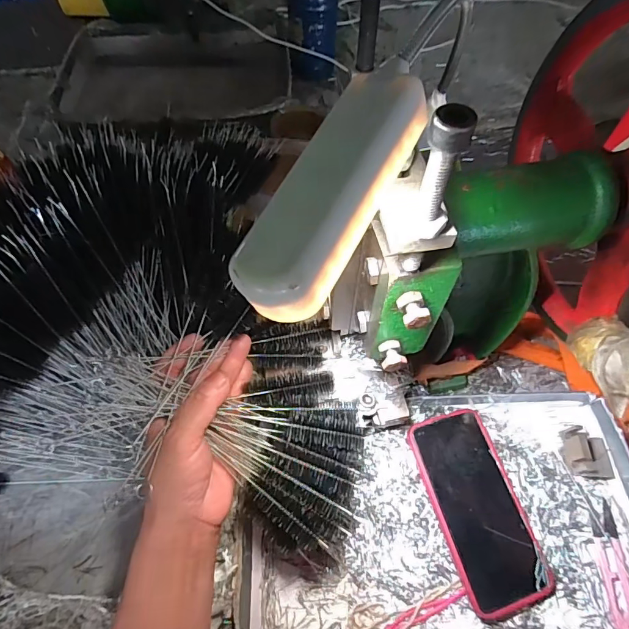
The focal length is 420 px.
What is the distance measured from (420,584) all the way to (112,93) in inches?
31.77

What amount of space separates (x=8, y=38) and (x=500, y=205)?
1.04 meters

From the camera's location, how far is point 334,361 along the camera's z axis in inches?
15.51

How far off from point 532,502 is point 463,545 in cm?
8.5

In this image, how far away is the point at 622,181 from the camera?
26.7 cm

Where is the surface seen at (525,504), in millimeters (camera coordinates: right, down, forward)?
(196, 176, 395)

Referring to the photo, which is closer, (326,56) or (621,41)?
(326,56)

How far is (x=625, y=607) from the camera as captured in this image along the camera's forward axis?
1.179ft

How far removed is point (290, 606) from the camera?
0.36 m

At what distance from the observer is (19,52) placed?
83.1 centimetres

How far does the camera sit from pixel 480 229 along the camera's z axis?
0.849 ft

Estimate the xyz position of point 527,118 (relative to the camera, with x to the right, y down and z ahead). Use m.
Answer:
(0.185, -0.170, 0.369)

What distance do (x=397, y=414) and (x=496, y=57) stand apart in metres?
0.76

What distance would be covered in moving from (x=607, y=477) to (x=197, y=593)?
389mm

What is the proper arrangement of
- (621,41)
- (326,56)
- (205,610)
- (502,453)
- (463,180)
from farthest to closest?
(621,41) > (326,56) > (502,453) > (205,610) > (463,180)

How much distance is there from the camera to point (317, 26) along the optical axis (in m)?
0.69

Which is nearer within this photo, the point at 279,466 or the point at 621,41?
the point at 279,466

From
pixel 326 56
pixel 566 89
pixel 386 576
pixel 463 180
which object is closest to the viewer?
pixel 463 180

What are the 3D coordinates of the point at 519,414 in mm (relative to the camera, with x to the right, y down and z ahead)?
(214, 104, 443)

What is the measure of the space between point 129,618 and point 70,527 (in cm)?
17.0

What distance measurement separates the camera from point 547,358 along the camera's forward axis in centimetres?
47.4

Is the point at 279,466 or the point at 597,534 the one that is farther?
the point at 597,534

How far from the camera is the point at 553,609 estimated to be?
361mm
